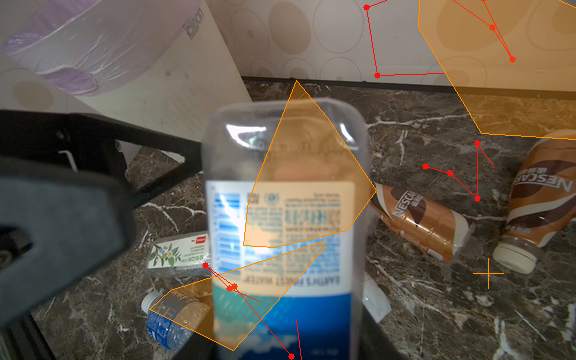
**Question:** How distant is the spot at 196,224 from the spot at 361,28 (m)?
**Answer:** 0.493 m.

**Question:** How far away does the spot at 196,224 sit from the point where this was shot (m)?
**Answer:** 0.418 m.

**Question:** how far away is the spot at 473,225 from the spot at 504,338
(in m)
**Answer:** 0.121 m.

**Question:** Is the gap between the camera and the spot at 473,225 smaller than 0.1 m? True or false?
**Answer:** False.

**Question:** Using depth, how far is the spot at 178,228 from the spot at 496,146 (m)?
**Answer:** 0.586 m.

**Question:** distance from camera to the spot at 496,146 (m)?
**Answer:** 0.308 m.

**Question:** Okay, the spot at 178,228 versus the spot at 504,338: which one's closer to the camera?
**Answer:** The spot at 504,338.

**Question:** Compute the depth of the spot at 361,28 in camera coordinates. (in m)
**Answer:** 0.391 m.

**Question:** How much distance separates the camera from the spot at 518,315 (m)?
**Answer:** 0.226 m.

